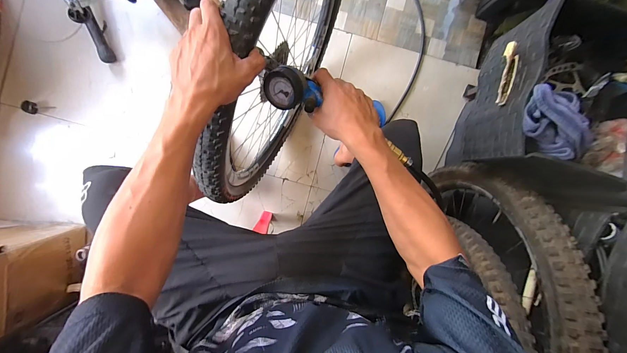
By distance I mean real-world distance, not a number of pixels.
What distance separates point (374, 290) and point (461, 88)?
0.910m

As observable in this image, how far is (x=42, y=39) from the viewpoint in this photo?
0.983 m

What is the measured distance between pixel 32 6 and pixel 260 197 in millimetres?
1072

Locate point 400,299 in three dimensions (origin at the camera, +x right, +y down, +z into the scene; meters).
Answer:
(0.153, 0.217, 0.478)

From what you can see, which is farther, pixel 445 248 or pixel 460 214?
pixel 460 214

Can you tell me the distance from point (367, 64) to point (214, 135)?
806 millimetres

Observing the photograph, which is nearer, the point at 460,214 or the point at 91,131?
the point at 460,214

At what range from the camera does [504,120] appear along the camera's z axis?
1.650ft

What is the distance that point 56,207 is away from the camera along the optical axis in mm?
1024

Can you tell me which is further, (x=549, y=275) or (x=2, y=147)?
(x=2, y=147)

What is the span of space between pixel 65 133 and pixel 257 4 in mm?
1070

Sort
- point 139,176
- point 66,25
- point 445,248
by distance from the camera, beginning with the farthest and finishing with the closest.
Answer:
point 66,25
point 445,248
point 139,176

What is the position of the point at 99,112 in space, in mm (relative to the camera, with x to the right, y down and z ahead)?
(-799, -240, 1008)

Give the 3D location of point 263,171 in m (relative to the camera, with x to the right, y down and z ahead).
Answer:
(-0.159, -0.018, 0.866)

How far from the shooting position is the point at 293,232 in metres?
0.506

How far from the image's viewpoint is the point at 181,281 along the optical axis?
0.455 meters

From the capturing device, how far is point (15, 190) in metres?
1.008

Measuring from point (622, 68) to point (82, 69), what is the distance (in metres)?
1.554

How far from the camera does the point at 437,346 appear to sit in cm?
27.4

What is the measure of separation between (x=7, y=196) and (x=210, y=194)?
1056 millimetres

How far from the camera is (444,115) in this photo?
1021 mm

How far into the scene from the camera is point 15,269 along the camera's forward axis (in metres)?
0.756

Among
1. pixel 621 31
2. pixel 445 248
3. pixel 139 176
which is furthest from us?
pixel 621 31
